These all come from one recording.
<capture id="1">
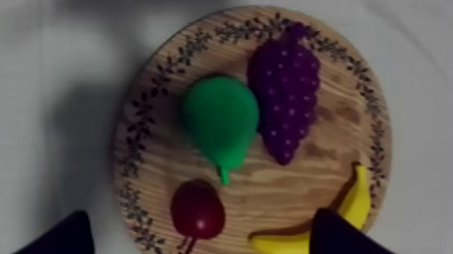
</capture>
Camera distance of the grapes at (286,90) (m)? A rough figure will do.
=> 0.30
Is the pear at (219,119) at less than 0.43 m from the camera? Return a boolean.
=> true
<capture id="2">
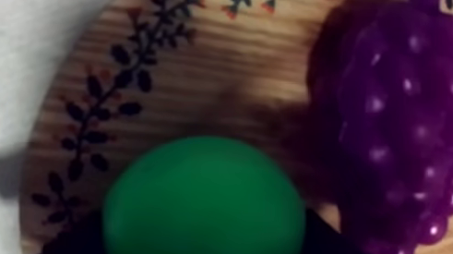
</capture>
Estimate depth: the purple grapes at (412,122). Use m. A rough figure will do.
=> 0.09
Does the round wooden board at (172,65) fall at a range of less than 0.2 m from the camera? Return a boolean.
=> true
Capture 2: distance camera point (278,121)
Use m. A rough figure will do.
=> 0.13
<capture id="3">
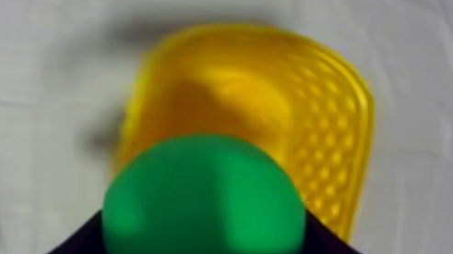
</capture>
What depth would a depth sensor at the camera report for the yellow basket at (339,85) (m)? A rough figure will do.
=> 0.27
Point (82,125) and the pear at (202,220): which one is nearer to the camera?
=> pear at (202,220)
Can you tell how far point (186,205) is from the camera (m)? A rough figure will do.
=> 0.09
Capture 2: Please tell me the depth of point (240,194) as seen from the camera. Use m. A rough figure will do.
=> 0.10
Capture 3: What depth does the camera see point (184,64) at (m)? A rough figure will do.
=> 0.30
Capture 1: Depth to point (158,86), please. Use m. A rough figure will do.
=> 0.31
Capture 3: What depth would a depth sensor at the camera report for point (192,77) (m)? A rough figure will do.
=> 0.32
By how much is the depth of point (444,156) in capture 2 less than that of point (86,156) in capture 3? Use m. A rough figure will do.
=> 0.21
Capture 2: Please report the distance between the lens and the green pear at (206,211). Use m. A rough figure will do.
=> 0.09
